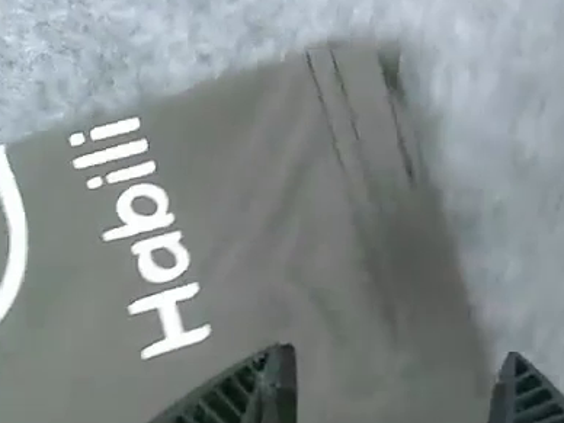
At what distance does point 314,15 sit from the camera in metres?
0.211

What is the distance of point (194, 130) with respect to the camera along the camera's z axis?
0.681 ft

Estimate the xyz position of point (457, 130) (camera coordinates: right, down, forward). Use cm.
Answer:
(5.7, -2.7, 21.3)

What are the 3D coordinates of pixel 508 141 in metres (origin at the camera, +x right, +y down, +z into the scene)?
(0.075, -0.023, 0.215)

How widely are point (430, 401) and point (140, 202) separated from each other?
0.113 meters

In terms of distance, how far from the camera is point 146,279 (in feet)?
0.670

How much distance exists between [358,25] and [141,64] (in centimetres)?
6.8

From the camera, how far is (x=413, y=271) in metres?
0.211

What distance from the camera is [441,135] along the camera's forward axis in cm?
21.3

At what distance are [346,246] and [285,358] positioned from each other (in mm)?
84

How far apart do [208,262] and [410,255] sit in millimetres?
65

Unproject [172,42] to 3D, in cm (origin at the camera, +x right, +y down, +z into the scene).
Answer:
(-3.3, -5.1, 20.8)

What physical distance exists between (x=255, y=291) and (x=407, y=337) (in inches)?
2.06

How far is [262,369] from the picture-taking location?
0.412 feet

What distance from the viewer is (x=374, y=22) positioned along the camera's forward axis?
213 mm

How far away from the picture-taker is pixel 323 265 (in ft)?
0.686

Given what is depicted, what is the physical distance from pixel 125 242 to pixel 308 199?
0.058 metres

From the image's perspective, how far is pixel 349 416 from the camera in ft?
0.681
